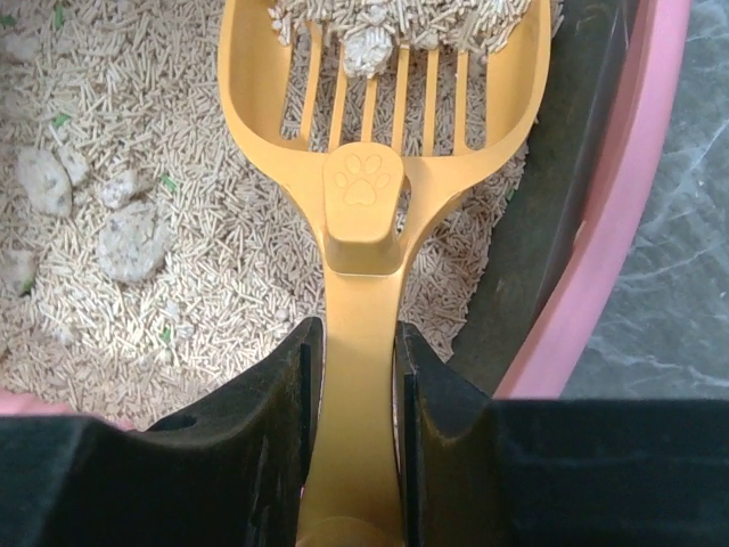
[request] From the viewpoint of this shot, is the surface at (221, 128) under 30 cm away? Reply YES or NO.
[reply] YES.
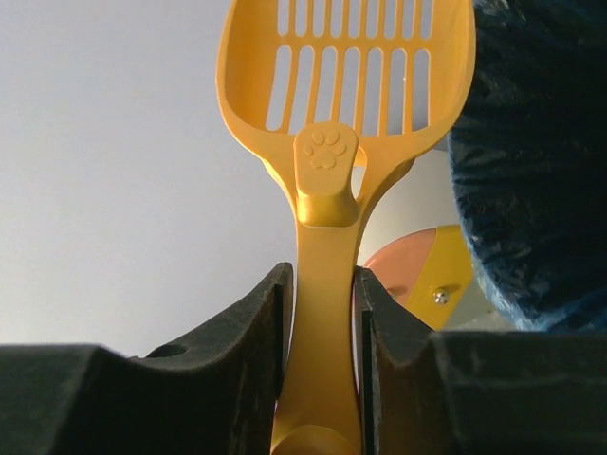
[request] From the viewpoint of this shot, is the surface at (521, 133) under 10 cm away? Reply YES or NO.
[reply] NO.
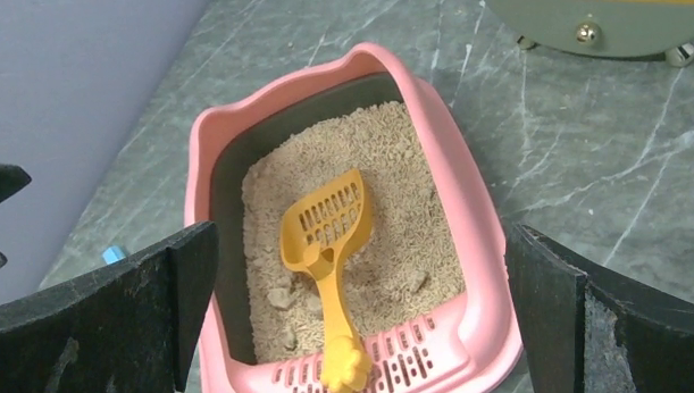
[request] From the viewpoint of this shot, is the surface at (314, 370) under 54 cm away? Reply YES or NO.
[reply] YES.
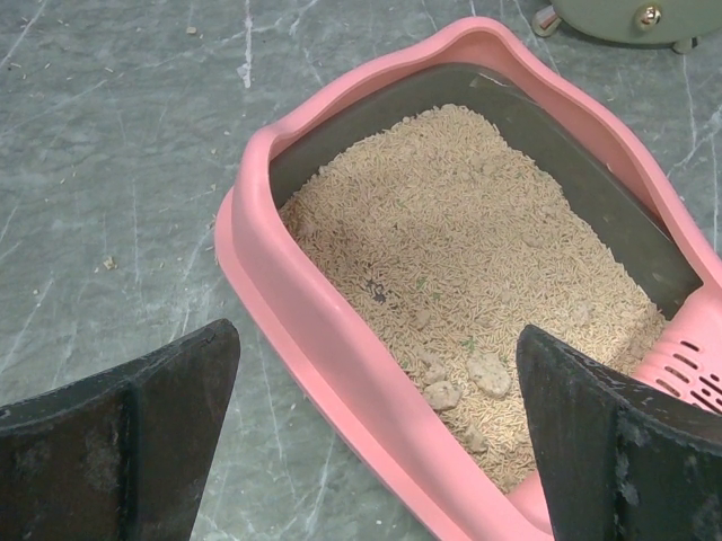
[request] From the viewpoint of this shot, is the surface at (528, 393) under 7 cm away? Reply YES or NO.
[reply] NO.
